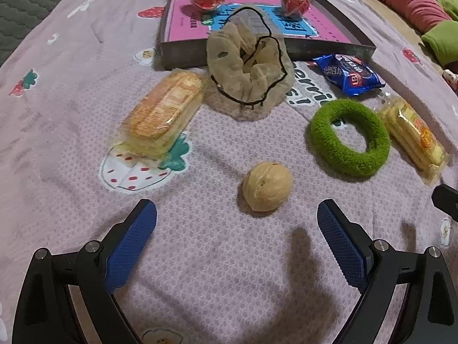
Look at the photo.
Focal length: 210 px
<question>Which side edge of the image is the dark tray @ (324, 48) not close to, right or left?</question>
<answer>left</answer>
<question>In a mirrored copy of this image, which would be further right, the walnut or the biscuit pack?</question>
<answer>the biscuit pack</answer>
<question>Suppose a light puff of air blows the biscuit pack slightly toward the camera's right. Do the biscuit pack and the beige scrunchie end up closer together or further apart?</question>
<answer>closer together</answer>
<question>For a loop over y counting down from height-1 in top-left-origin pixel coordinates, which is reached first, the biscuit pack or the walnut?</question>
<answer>the walnut</answer>
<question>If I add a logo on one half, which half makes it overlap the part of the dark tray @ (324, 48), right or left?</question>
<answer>right</answer>
